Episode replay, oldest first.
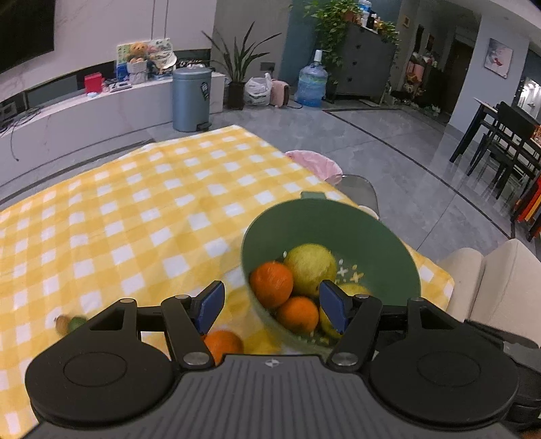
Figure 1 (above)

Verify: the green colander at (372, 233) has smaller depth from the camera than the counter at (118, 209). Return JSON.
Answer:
{"estimate": true}
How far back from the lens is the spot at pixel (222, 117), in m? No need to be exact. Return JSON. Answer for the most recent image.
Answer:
{"estimate_m": 1.74}
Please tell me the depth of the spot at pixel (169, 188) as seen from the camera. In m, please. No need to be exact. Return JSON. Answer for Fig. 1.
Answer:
{"estimate_m": 0.40}
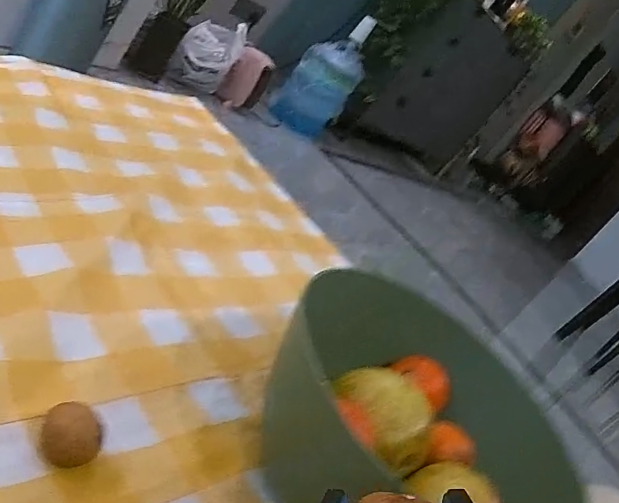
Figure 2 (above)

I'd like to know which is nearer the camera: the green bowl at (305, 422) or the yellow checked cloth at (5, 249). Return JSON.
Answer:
{"estimate": "green bowl"}
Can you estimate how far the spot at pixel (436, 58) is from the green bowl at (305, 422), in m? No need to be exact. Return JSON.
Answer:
{"estimate_m": 2.87}
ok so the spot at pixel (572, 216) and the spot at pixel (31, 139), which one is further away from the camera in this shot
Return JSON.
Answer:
{"estimate": "spot at pixel (572, 216)"}
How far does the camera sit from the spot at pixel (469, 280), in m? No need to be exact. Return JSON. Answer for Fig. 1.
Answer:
{"estimate_m": 0.38}
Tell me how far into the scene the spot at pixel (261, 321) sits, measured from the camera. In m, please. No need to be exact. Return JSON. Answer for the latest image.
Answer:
{"estimate_m": 0.39}
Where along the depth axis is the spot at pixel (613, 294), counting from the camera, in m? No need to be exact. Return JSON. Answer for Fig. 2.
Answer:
{"estimate_m": 2.49}
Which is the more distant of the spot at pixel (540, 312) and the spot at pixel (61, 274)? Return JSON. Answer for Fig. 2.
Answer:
{"estimate": "spot at pixel (540, 312)"}
